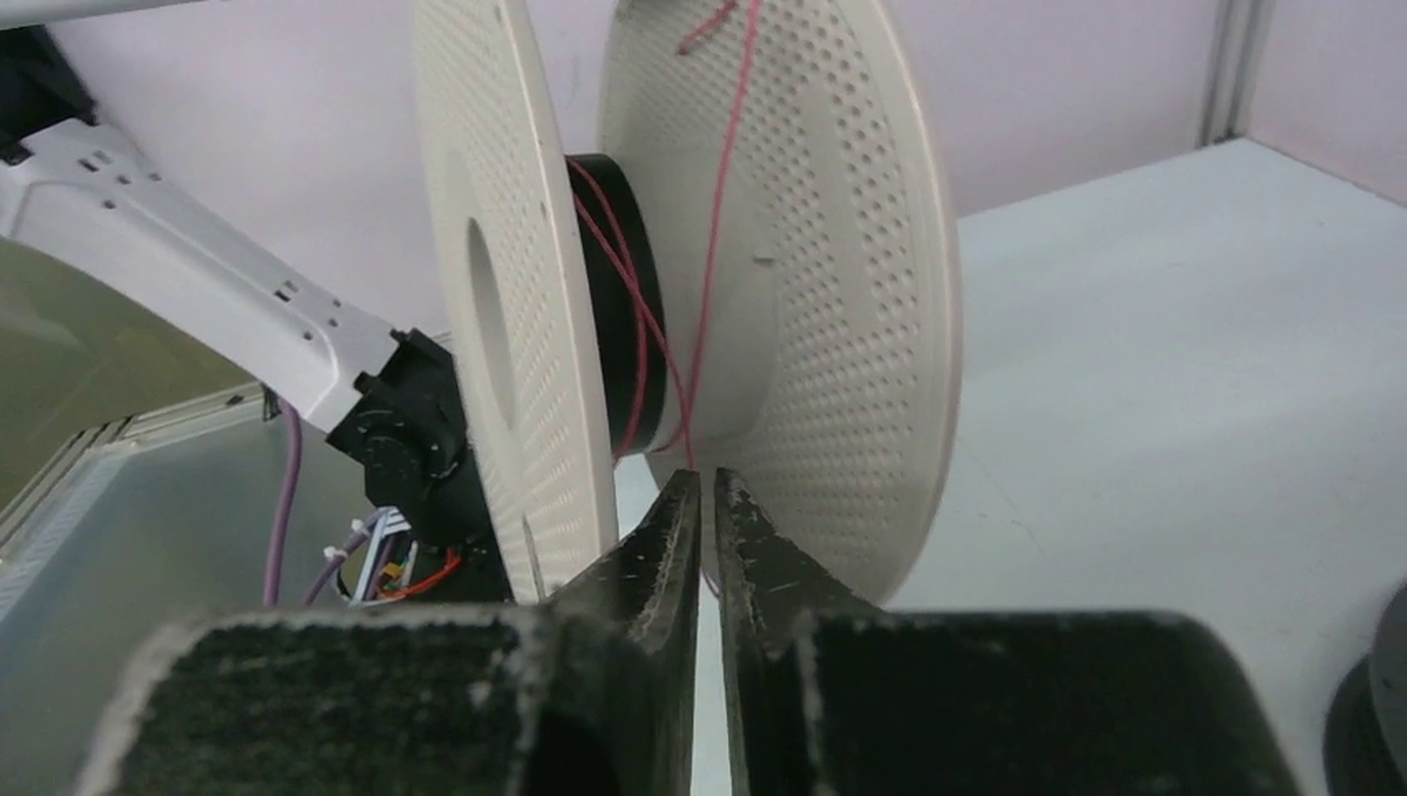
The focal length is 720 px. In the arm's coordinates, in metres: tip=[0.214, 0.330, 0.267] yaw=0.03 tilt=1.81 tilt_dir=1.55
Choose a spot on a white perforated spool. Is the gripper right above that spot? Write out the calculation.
White perforated spool: pixel (828, 393)
Where the gripper would land: below the image
Gap right in the image ~ 0.028 m
Gap up in the image ~ 0.009 m
Image right, in the arm's axes = (cos(yaw), sin(yaw)) = (cos(0.03), sin(0.03)) = (1.000, 0.030)
Image up, in the arm's axes = (-sin(yaw), cos(yaw)) = (-0.030, 1.000)
Move = gap right * image right + gap up * image up = 0.028 * (1.000, 0.030) + 0.009 * (-0.030, 1.000) = (0.028, 0.010) m
Goal = tip + move = (0.214, 0.330) + (0.028, 0.010) = (0.242, 0.340) m
Distance to move = sqrt(0.028**2 + 0.010**2) = 0.030 m
Lined up (within 0.02 m)? 0.030 >= 0.02, so no
